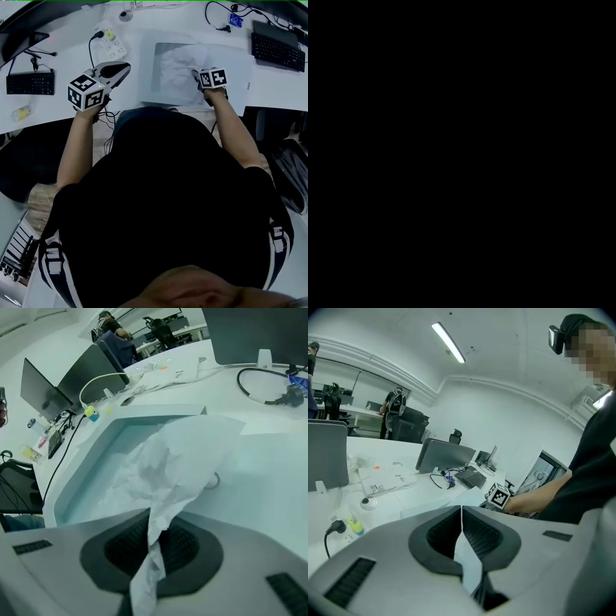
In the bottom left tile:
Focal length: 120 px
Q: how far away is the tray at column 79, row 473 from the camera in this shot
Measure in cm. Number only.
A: 22.2
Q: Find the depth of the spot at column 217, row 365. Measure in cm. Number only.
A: 28.4
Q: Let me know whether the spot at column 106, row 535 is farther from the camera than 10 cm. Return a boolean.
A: false
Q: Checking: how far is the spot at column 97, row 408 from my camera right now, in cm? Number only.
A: 56.1
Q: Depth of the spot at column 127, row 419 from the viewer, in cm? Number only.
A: 22.0
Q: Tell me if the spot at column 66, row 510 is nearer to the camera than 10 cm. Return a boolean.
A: false
